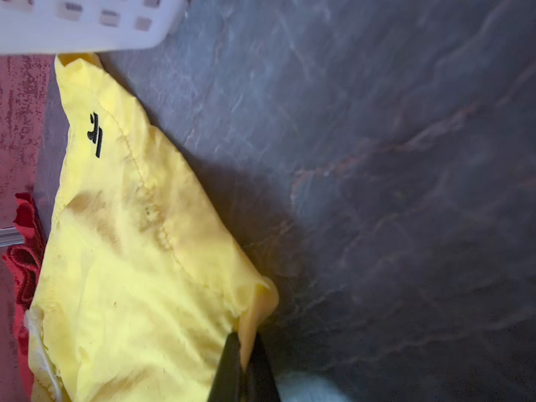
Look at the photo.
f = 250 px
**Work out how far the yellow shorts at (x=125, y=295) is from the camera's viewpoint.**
168 millimetres

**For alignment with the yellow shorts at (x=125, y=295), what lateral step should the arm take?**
Left by 74 millimetres

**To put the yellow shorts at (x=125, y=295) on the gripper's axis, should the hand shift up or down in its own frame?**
Down

